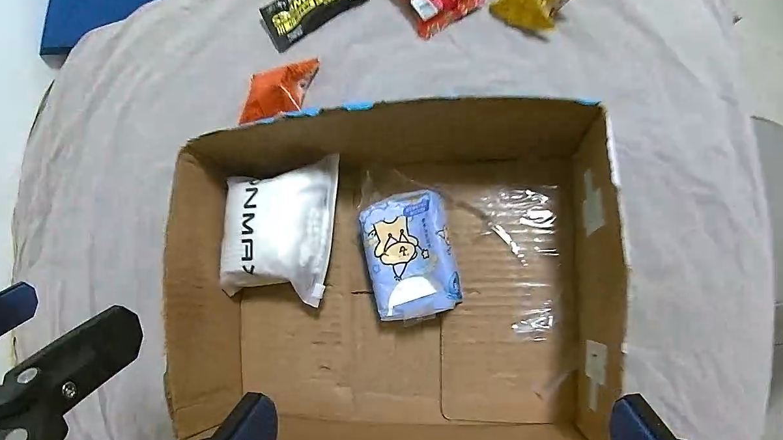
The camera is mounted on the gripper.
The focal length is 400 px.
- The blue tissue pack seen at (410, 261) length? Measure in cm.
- 10.4 cm
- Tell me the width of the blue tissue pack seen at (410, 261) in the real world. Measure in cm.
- 7.2 cm
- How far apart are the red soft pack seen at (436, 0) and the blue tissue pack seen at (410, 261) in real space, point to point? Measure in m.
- 0.295 m
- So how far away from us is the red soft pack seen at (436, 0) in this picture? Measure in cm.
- 36.3 cm
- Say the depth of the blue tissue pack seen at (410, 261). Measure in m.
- 0.331 m
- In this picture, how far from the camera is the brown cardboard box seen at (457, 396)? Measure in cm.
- 34.6 cm
